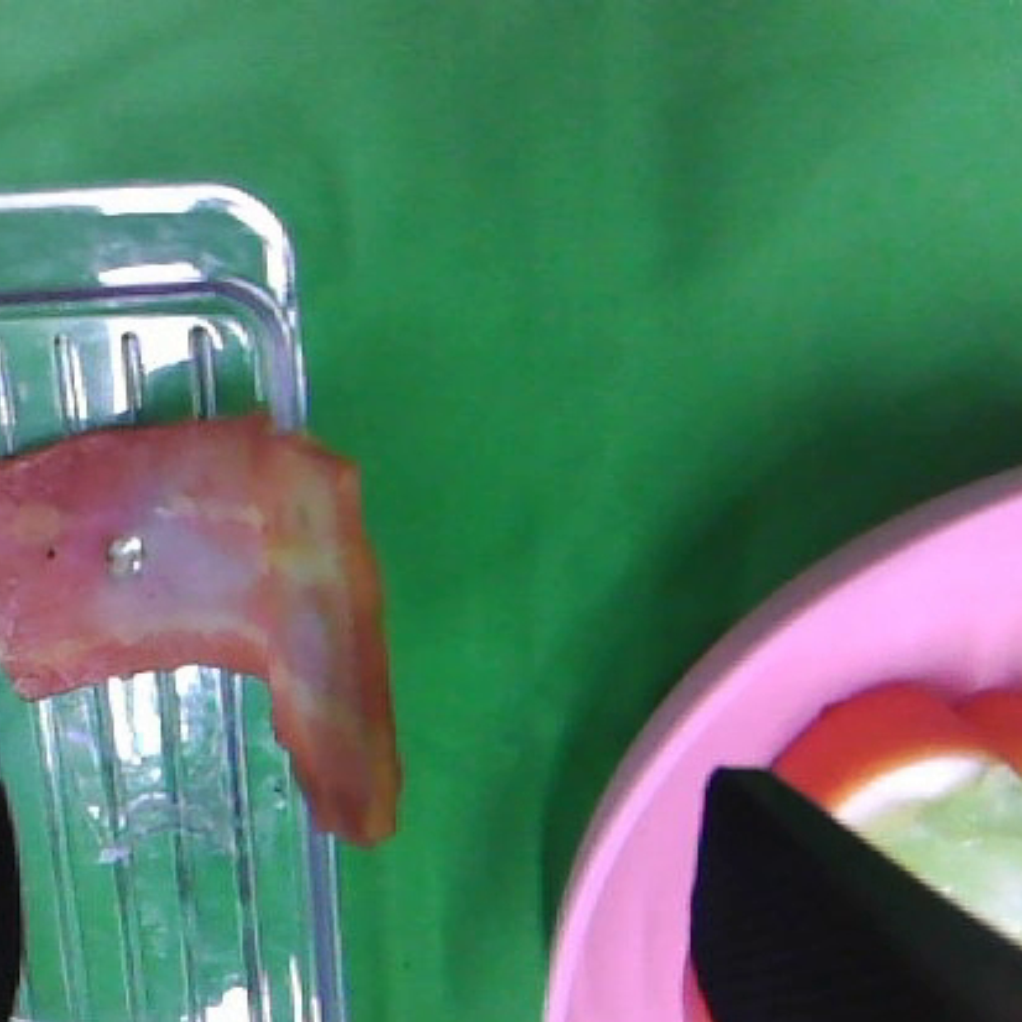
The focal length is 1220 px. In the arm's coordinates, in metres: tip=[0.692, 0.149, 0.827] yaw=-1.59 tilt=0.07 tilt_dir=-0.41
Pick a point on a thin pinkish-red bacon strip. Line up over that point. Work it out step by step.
Thin pinkish-red bacon strip: pixel (194, 543)
Where the gripper would land: (345, 797)
Error right in the picture ≈ -0.023 m
Error up in the picture ≈ 0.005 m
Picture right, in the arm's axes = (cos(yaw), sin(yaw)) = (cos(-1.59), sin(-1.59)) = (-0.019, -1.000)
Picture up, in the arm's axes = (-sin(yaw), cos(yaw)) = (1.000, -0.019)
Move = error right × picture right + error up × picture up = -0.023 × (-0.019, -1.000) + 0.005 × (1.000, -0.019) = (0.005, 0.023) m
Target = tip + move = (0.692, 0.149) + (0.005, 0.023) = (0.697, 0.172) m
Length of the move = √(0.005² + 0.023²) = 0.024 m
Lined up before the move (within 0.02 m)? 0.024 ≥ 0.02, so no
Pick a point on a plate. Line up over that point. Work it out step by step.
Plate: pixel (1013, 580)
Where the gripper would land: (345, 797)
Error right in the picture ≈ 0.111 m
Error up in the picture ≈ 0.003 m
Picture right, in the arm's axes = (cos(yaw), sin(yaw)) = (cos(-1.59), sin(-1.59)) = (-0.019, -1.000)
Picture up, in the arm's axes = (-sin(yaw), cos(yaw)) = (1.000, -0.019)
Move = error right × picture right + error up × picture up = 0.111 × (-0.019, -1.000) + 0.003 × (1.000, -0.019) = (0.001, -0.111) m
Target = tip + move = (0.692, 0.149) + (0.001, -0.111) = (0.693, 0.038) m
Length of the move = √(0.001² + (-0.111)²) = 0.111 m
Lined up before the move (within 0.02 m)? 0.111 ≥ 0.02, so no
